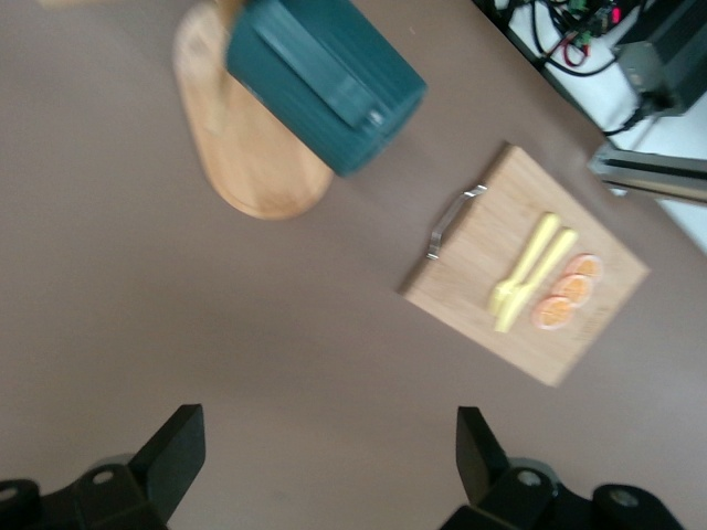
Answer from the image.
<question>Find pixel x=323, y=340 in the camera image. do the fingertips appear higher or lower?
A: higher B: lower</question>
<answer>B</answer>
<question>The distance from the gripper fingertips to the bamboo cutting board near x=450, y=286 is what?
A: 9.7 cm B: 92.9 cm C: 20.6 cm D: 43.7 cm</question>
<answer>D</answer>
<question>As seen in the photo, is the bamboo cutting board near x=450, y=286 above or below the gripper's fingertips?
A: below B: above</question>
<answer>B</answer>
